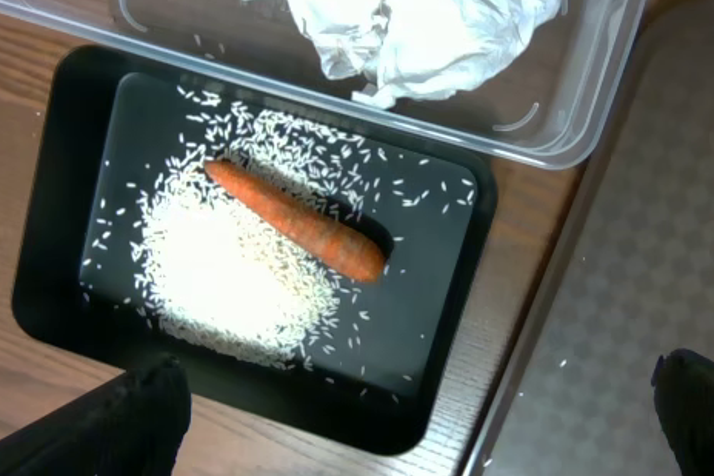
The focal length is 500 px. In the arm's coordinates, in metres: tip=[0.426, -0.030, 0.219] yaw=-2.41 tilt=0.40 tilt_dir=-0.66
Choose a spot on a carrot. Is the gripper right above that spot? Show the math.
Carrot: pixel (333, 242)
Spot straight below the gripper: (442, 232)
Gap right in the picture ≈ -0.065 m
Gap up in the picture ≈ -0.003 m
Picture right, in the arm's axes = (cos(yaw), sin(yaw)) = (cos(-2.41), sin(-2.41)) = (-0.744, -0.668)
Picture up, in the arm's axes = (-sin(yaw), cos(yaw)) = (0.668, -0.744)
Move = gap right × picture right + gap up × picture up = -0.065 × (-0.744, -0.668) + (-0.003) × (0.668, -0.744) = (0.046, 0.046) m
Goal = tip + move = (0.426, -0.030) + (0.046, 0.046) = (0.472, 0.016) m
Length of the move = √(0.046² + 0.046²) = 0.065 m
Lined up (within 0.02 m)? 0.065 ≥ 0.02, so no
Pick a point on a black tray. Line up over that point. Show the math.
Black tray: pixel (117, 108)
Spot straight below the gripper: (442, 232)
Gap right in the picture ≈ -0.220 m
Gap up in the picture ≈ 0.079 m
Picture right, in the arm's axes = (cos(yaw), sin(yaw)) = (cos(-2.41), sin(-2.41)) = (-0.744, -0.668)
Picture up, in the arm's axes = (-sin(yaw), cos(yaw)) = (0.668, -0.744)
Move = gap right × picture right + gap up × picture up = -0.220 × (-0.744, -0.668) + 0.079 × (0.668, -0.744) = (0.216, 0.088) m
Goal = tip + move = (0.426, -0.030) + (0.216, 0.088) = (0.642, 0.058) m
Length of the move = √(0.216² + 0.088²) = 0.233 m
Lined up already (within 0.02 m)? 0.233 ≥ 0.02, so no
